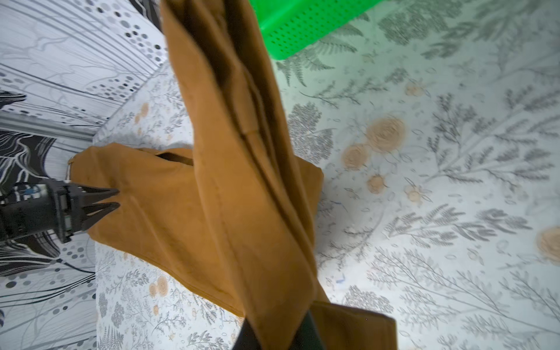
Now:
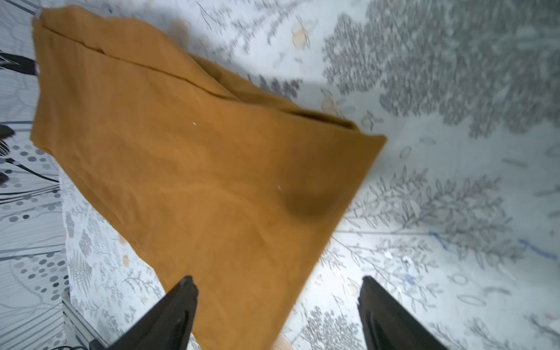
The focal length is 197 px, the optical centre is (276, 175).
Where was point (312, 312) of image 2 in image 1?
hidden
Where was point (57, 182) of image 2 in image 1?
[91, 272]
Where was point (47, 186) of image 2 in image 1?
[83, 278]
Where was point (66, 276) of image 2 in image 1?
out of view
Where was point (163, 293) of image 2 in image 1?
[187, 320]
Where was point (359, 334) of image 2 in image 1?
hidden
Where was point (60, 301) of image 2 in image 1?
out of view
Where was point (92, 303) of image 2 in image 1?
out of view
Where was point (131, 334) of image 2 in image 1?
on the gripper
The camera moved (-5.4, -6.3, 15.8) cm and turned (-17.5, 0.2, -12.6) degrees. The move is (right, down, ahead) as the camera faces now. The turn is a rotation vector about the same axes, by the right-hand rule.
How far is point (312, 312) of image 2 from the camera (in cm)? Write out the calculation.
Same point in image 1: hidden, so can't triangulate
Estimated depth ≈ 16.0 cm
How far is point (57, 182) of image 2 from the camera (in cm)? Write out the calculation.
Same point in image 1: (91, 272)
Lens distortion: small, but non-square pixels can throw off triangulation
Estimated depth ≈ 52.5 cm
